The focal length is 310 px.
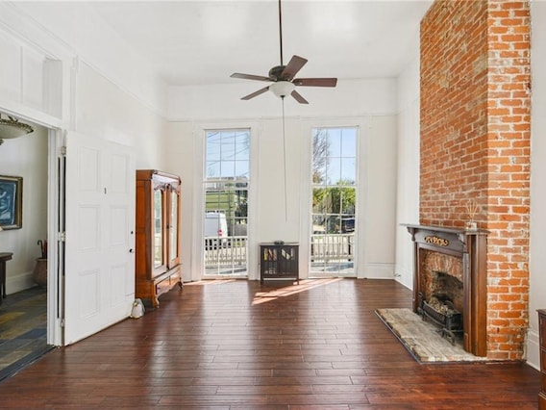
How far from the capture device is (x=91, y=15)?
3.75 meters

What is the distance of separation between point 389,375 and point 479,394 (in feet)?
2.10

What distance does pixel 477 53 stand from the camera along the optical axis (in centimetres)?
295

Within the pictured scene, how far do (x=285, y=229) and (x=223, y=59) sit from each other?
3253 mm

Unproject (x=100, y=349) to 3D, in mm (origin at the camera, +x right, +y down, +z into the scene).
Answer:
(-1725, 1447, 3102)

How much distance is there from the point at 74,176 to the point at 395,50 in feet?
15.9

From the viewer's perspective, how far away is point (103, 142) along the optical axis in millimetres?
3651

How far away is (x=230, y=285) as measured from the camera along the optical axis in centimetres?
569

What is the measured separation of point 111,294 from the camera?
3732 mm

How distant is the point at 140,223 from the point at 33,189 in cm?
262

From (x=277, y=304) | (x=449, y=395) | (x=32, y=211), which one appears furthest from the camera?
(x=32, y=211)

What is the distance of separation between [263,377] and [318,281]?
3.49 metres

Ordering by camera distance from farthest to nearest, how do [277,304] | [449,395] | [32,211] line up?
[32,211] > [277,304] > [449,395]

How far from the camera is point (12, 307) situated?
4371mm

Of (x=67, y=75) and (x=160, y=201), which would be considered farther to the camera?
(x=160, y=201)

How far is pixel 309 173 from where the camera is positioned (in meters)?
6.10

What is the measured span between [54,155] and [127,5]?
6.69ft

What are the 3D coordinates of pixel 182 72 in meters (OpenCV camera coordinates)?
(-1.66, -2.42, 5.67)

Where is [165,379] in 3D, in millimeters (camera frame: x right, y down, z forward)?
(-883, 1440, 2552)

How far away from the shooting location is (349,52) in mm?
4922

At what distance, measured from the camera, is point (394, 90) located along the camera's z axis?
5935mm

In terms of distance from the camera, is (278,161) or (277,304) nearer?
(277,304)

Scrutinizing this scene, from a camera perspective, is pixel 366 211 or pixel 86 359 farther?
pixel 366 211
